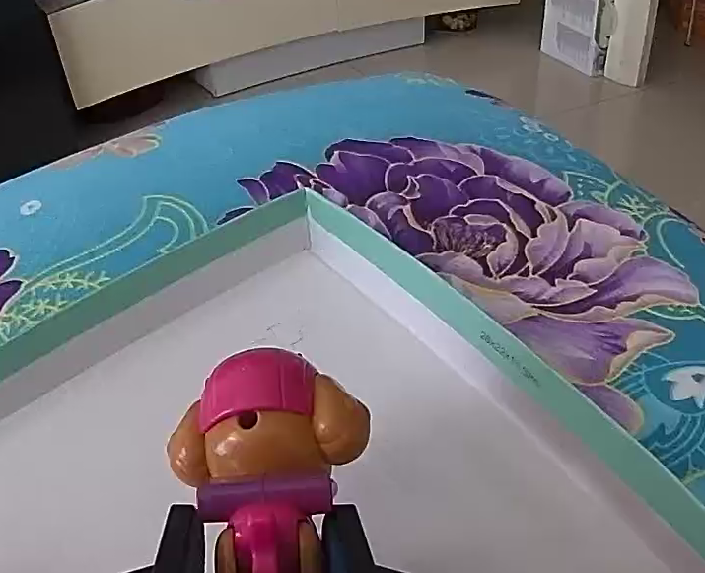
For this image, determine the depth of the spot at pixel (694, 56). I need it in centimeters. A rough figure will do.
Roughly 180 cm.
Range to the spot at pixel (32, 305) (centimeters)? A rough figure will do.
Estimated at 25 cm.
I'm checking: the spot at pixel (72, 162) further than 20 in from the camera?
No.
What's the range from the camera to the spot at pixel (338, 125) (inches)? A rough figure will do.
I'd say 14 in.
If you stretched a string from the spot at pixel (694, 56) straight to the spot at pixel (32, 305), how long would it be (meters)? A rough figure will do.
Best guess: 2.24 m.
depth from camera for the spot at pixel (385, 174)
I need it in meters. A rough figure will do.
Approximately 0.31 m.
